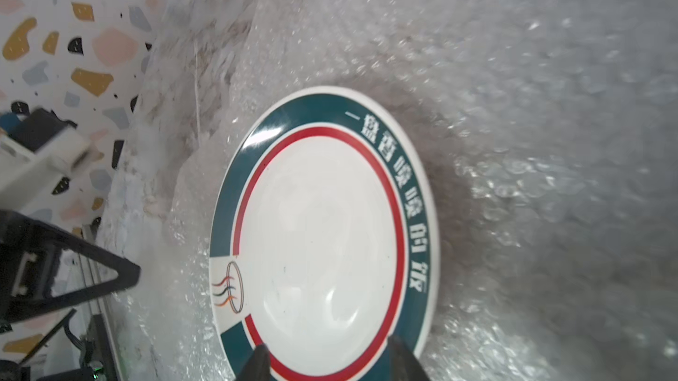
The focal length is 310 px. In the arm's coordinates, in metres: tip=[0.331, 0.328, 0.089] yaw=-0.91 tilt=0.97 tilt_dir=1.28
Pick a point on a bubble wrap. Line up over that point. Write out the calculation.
Bubble wrap: at (565, 39)
Spot straight below the gripper: (429, 331)
Error right in the picture ≈ 0.069 m
Error up in the picture ≈ 0.110 m
Picture right, in the arm's axes = (cos(yaw), sin(yaw)) = (cos(-0.91), sin(-0.91)) = (0.614, -0.790)
Picture up, in the arm's axes = (-sin(yaw), cos(yaw)) = (0.790, 0.614)
Move = error right * picture right + error up * picture up = 0.069 * (0.614, -0.790) + 0.110 * (0.790, 0.614) = (0.129, 0.013) m
Target = tip + move = (0.331, 0.328) + (0.129, 0.013) = (0.460, 0.341) m
Length of the move = sqrt(0.129^2 + 0.013^2) = 0.130 m
Already lined up (within 0.02 m)? 0.130 >= 0.02, so no
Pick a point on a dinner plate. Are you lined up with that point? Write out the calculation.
Dinner plate: at (325, 237)
Spot straight below the gripper: (429, 331)
Error right in the picture ≈ -0.057 m
Error up in the picture ≈ 0.043 m
Picture right, in the arm's axes = (cos(yaw), sin(yaw)) = (cos(-0.91), sin(-0.91)) = (0.614, -0.790)
Picture up, in the arm's axes = (-sin(yaw), cos(yaw)) = (0.790, 0.614)
Move = error right * picture right + error up * picture up = -0.057 * (0.614, -0.790) + 0.043 * (0.790, 0.614) = (-0.001, 0.071) m
Target = tip + move = (0.331, 0.328) + (-0.001, 0.071) = (0.330, 0.399) m
Length of the move = sqrt((-0.001)^2 + 0.071^2) = 0.071 m
Lined up (within 0.02 m)? 0.071 >= 0.02, so no
